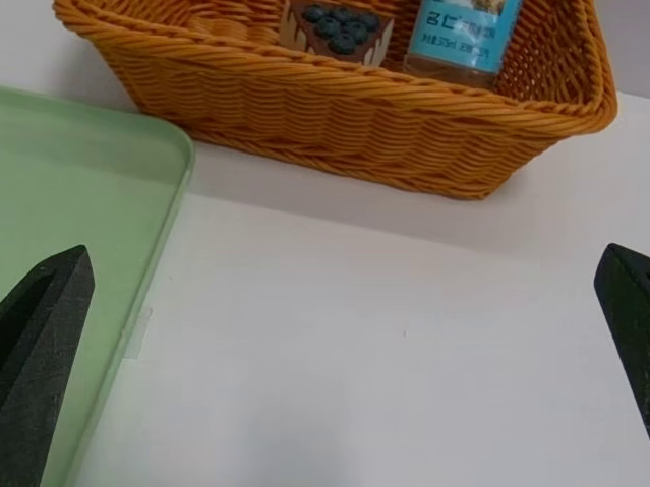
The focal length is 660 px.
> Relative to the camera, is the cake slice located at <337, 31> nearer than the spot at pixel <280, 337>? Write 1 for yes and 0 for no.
0
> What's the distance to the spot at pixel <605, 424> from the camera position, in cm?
It's roughly 31.5 centimeters from the lens.
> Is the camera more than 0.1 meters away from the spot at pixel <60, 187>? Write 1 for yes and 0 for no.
1
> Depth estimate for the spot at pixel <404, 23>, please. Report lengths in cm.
The spot at pixel <404, 23> sits about 48.3 centimeters away.
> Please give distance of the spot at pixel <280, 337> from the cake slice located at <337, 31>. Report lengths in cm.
The distance is about 19.3 centimeters.
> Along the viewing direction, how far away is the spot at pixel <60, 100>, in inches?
Estimated at 15.5 inches.
